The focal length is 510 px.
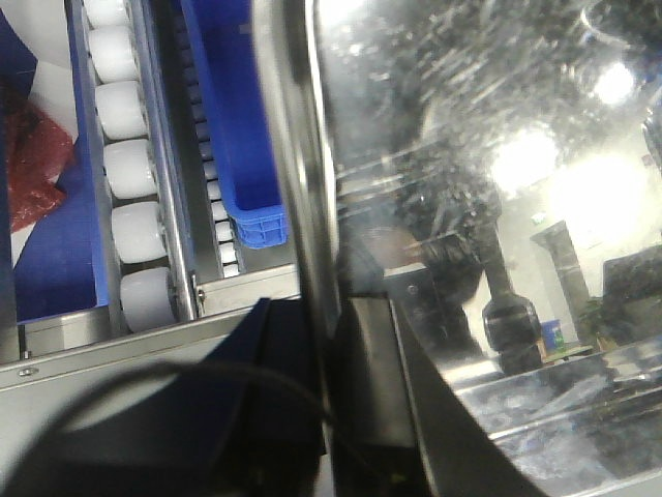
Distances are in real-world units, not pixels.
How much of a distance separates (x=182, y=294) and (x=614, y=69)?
0.657 feet

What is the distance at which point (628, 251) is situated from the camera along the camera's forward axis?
0.529 feet

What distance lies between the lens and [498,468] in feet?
0.215

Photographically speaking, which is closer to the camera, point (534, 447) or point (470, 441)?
point (470, 441)

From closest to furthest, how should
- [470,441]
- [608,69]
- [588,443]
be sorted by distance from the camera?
[470,441] → [608,69] → [588,443]

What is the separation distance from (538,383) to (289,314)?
0.309 feet

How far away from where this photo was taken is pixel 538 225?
0.145 m

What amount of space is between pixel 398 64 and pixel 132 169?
192 millimetres

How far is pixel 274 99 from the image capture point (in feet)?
0.311

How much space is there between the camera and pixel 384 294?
0.366ft

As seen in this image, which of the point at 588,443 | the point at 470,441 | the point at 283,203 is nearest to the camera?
the point at 470,441

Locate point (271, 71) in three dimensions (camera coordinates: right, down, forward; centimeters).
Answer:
(-0.9, -2.8, 9.4)

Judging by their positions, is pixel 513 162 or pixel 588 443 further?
pixel 588 443

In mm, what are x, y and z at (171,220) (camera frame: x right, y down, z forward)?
(-78, -3, 269)

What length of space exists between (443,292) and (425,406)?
6.5 cm

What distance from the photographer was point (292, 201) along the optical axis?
3.78 inches

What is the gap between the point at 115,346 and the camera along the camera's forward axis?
9.26 inches

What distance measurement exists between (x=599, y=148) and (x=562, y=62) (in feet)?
0.102

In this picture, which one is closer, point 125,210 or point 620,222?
point 620,222

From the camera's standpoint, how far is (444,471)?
6.4 cm

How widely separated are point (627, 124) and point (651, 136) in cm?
1.0

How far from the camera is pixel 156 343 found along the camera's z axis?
23.0 cm

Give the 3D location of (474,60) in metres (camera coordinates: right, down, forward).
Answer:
(0.037, -0.039, 0.120)
